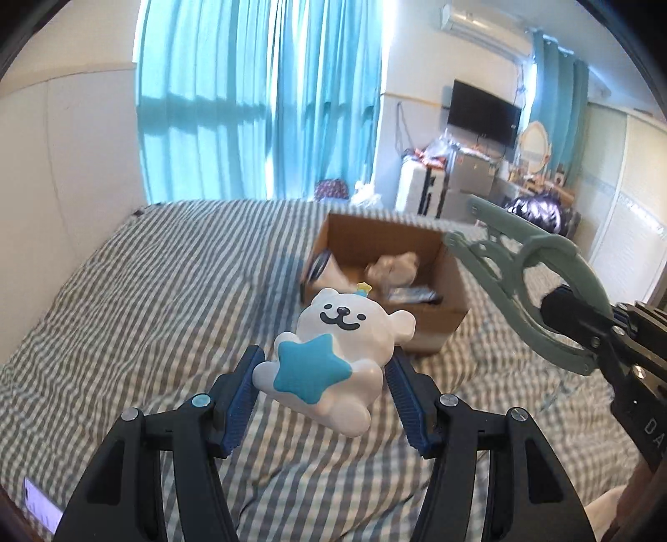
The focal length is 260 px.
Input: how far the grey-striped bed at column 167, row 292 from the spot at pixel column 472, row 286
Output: Roughly 584 mm in a straight line.
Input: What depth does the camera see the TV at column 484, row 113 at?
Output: Its depth is about 1467 mm.
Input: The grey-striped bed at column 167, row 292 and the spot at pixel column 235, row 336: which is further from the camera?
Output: The grey-striped bed at column 167, row 292, I'd say.
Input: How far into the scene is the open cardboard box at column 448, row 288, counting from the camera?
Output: I'd say 361 mm.
